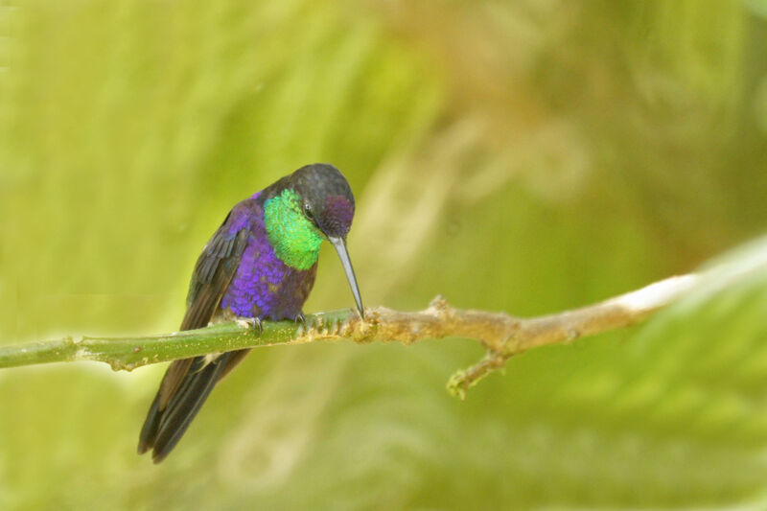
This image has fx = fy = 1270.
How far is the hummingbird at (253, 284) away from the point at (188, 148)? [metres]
0.075 m
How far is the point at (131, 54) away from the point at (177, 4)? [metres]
0.027 m
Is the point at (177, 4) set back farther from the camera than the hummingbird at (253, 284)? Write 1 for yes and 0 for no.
1
